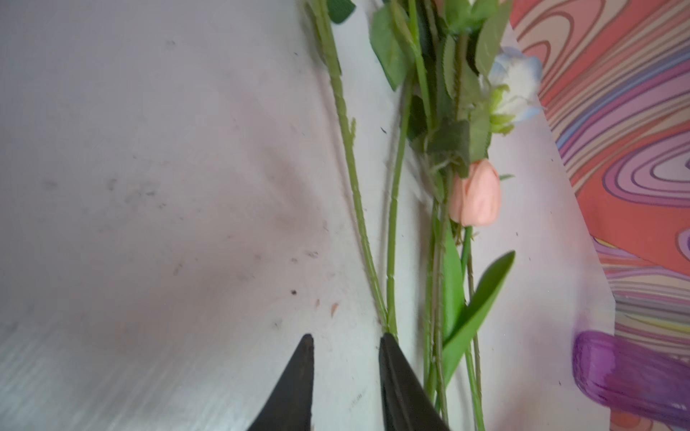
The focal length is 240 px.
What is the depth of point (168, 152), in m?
0.104
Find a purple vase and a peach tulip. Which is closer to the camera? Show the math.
Purple vase: pixel (626, 376), depth ≈ 36.0 cm
Peach tulip: pixel (475, 199), depth ≈ 15.5 cm
Compare the depths: 15.5 < 36.0
Answer: peach tulip
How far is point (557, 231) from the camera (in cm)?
39.4
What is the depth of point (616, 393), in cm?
37.0
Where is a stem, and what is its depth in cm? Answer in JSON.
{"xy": [324, 29], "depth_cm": 13.0}
